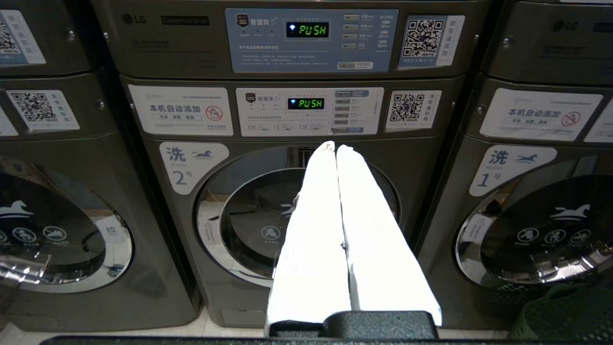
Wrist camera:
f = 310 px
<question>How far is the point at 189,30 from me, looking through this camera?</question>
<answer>20.1 inches</answer>
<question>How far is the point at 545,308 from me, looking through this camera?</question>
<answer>40.8 inches</answer>
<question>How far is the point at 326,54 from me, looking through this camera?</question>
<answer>21.5 inches</answer>
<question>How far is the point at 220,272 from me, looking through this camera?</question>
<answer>37.8 inches</answer>
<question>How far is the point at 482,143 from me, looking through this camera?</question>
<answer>26.8 inches</answer>
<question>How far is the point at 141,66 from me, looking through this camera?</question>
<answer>21.7 inches</answer>
